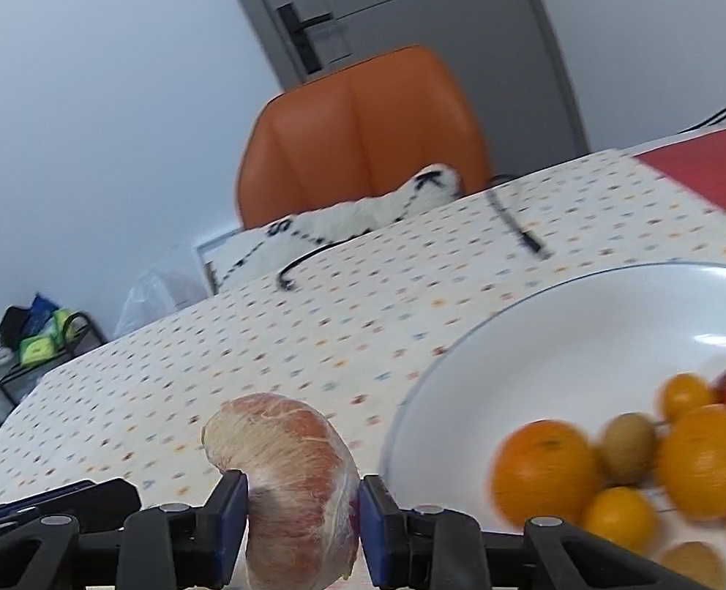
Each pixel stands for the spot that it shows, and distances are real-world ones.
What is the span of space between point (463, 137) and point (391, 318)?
506 mm

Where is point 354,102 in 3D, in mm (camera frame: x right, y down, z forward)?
(-10, -349, 945)

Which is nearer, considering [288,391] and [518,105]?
[288,391]

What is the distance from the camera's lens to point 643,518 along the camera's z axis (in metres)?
0.150

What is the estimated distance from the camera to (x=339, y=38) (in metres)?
1.572

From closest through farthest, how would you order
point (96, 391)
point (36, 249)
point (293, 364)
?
point (293, 364), point (96, 391), point (36, 249)

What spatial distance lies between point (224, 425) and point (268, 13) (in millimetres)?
1665

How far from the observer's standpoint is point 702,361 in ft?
0.703

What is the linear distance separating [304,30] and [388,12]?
26.5 cm

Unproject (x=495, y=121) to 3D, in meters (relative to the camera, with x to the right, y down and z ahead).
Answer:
(0.441, -0.572, 1.704)

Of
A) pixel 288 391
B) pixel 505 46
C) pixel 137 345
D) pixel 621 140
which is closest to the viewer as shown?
pixel 288 391

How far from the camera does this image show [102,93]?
158.1 centimetres

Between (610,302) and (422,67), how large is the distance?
0.707 metres

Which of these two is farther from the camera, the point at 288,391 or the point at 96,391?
the point at 96,391

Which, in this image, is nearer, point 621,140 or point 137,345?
point 137,345

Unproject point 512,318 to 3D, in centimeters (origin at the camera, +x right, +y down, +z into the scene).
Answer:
(7.4, 1.1, 26.2)

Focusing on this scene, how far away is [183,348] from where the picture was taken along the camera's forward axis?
0.491 meters

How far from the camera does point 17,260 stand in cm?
177.8

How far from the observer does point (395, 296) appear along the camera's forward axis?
0.416 metres

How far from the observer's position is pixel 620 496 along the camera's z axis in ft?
0.519

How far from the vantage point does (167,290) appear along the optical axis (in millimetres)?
1651

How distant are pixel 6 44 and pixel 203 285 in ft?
3.773

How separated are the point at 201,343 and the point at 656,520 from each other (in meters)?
0.414
